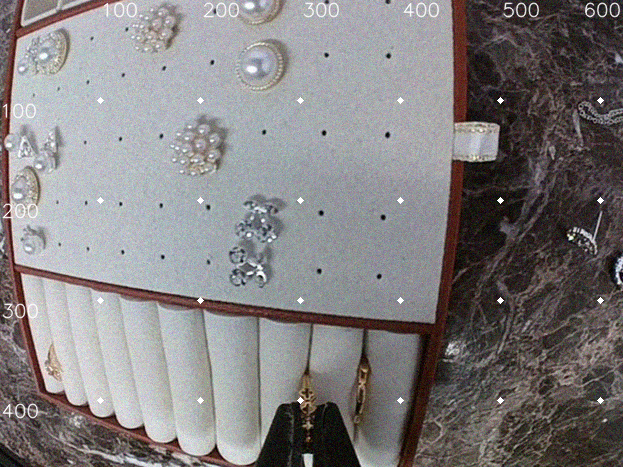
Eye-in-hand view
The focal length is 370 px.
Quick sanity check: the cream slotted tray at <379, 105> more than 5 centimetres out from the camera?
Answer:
Yes.
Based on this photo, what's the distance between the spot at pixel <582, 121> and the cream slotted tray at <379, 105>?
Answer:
7.0 centimetres.
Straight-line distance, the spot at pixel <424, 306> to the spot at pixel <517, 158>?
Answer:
5.4 centimetres.
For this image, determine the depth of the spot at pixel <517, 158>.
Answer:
9.5 centimetres.
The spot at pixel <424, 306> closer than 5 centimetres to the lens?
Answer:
No.
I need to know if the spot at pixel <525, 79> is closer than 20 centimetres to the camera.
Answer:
Yes.
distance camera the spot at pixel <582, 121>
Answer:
8.9 centimetres.
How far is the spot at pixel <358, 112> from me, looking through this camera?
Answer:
7.9 centimetres.
